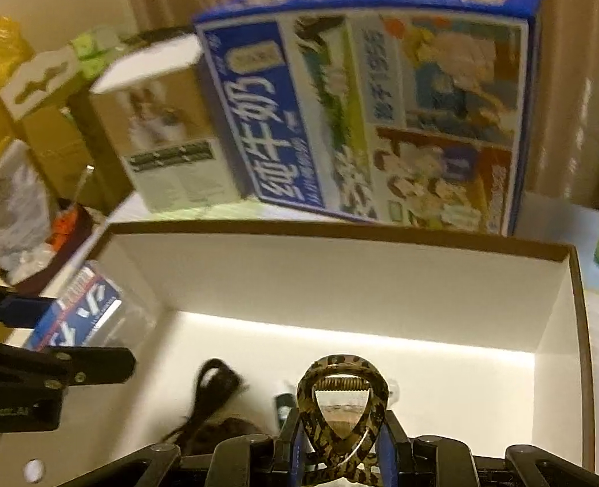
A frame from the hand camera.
- camera to the open white-lined cardboard box @ (560, 322) distance pls
No need to be exact. Spell it out.
- twenty-two centimetres
- camera to the leopard-print hair clip @ (342, 420) distance pls
No need to be exact. Spell it out.
- twelve centimetres
- camera to the spot at pixel (69, 310) distance pls
No need to be exact. Spell it out.
- twenty centimetres
- camera to the spot at pixel (279, 203) distance pls
No need to be exact. Spell it out.
- forty-eight centimetres
- camera to the spot at pixel (406, 376) distance pls
No need to be exact. Spell it out.
- thirty centimetres
- camera to the spot at pixel (463, 355) distance pls
No need to be exact. Spell it out.
- thirty centimetres
